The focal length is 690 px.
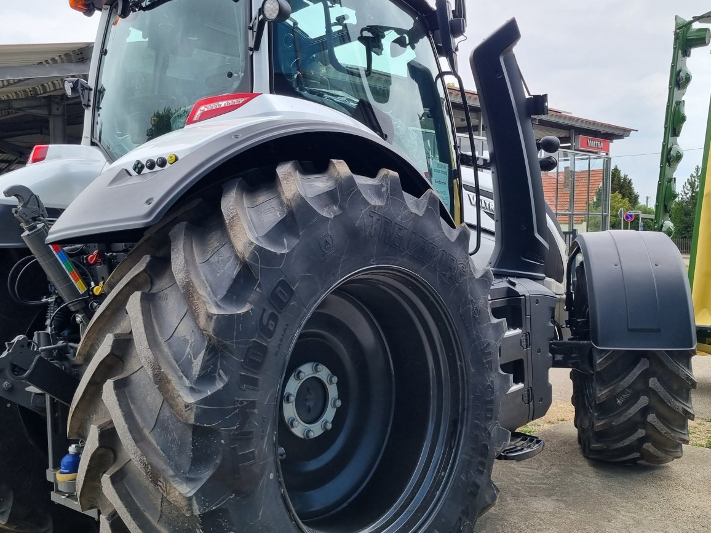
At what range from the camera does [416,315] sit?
233 cm

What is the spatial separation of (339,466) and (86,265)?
1.11 metres

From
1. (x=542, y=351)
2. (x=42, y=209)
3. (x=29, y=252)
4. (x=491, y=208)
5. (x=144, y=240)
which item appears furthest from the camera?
(x=491, y=208)

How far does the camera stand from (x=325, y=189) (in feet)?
6.19

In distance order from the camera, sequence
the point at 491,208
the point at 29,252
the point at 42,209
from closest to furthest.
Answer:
1. the point at 42,209
2. the point at 29,252
3. the point at 491,208

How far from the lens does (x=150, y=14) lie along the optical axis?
2794 millimetres

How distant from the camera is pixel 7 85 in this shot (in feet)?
39.0

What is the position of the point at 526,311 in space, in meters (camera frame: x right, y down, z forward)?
(0.83, 0.22, 3.39)

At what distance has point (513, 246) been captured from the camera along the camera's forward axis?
3815 millimetres

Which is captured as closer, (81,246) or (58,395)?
(58,395)

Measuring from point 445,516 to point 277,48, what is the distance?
66.8 inches

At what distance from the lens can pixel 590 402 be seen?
3928mm

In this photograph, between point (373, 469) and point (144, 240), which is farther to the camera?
point (373, 469)

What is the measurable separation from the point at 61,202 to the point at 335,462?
1.35 metres

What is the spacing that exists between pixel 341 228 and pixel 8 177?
1.44 metres

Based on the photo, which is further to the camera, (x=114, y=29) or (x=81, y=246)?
(x=114, y=29)

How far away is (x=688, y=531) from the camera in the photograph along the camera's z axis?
3245 millimetres

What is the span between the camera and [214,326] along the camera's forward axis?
157cm

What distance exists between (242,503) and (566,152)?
637 inches

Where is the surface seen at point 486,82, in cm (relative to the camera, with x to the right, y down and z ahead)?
(68, -96, 365)

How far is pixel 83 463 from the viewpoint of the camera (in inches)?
64.6

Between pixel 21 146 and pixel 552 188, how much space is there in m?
15.8

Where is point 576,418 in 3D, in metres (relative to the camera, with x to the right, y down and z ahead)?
(1.34, 0.92, 4.25)
